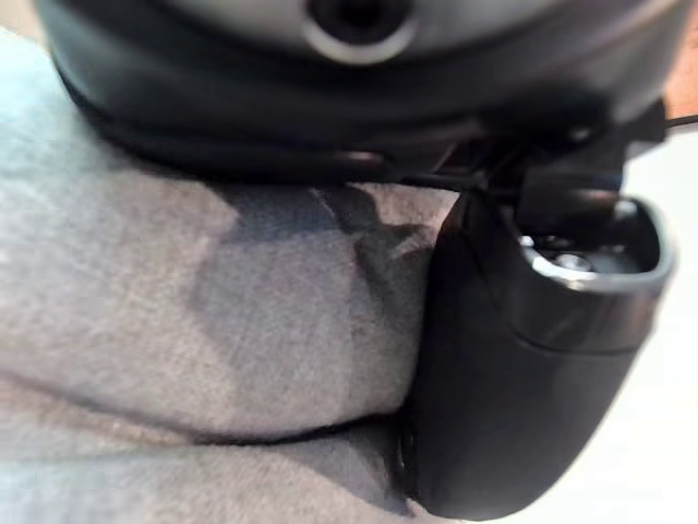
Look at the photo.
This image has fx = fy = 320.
measured depth of the spot at pixel (629, 219): 0.056 metres
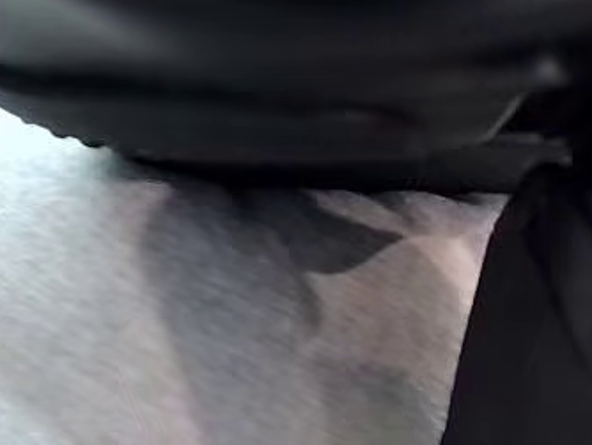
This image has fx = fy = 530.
measured depth of the spot at pixel (498, 163): 0.086 metres
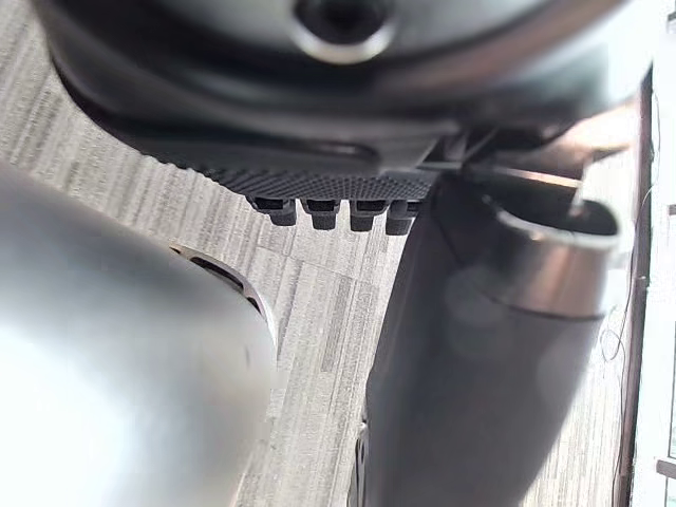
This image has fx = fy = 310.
measured depth of the spot at pixel (424, 343): 0.059 metres
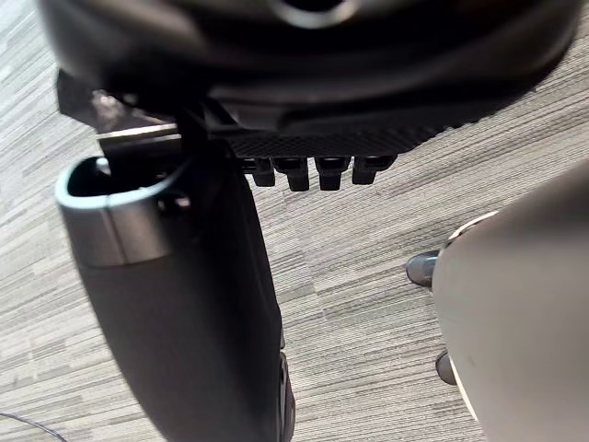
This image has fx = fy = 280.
measured depth of the spot at pixel (111, 308): 0.045 metres
